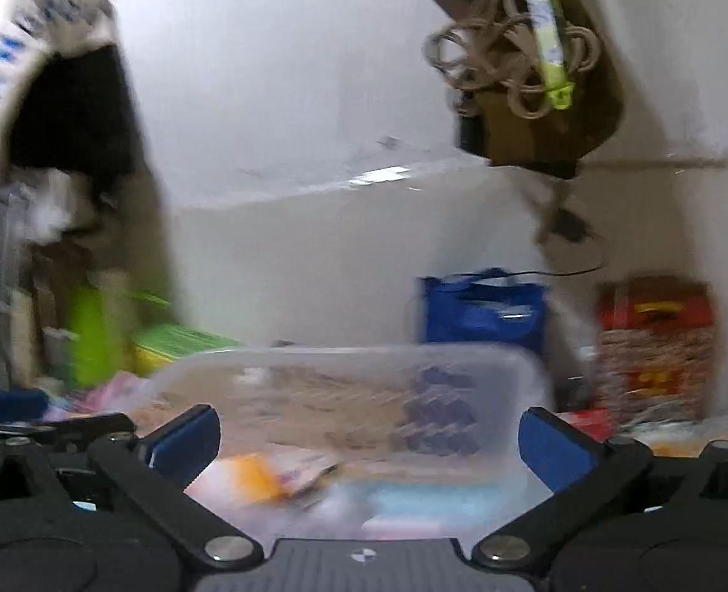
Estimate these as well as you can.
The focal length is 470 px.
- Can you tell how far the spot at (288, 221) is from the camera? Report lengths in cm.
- 105.5 cm or so.
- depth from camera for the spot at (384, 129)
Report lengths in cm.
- About 94.1 cm from the camera.
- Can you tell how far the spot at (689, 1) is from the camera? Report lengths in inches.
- Approximately 25.4 in.
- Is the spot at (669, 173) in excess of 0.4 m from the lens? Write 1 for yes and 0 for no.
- 1
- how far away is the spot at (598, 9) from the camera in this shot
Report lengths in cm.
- It's 72.4 cm away.
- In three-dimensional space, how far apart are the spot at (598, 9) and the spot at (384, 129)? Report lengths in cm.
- The distance is about 52.8 cm.
